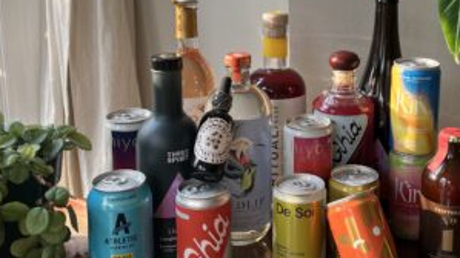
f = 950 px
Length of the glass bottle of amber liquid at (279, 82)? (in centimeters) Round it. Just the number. 20
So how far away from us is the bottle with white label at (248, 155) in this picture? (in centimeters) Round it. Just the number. 107
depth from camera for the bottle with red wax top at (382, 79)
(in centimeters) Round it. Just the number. 119
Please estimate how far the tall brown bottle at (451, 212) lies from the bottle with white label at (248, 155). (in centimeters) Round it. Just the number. 24
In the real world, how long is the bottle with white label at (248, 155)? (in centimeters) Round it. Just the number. 22
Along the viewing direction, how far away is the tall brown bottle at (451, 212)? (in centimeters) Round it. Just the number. 98
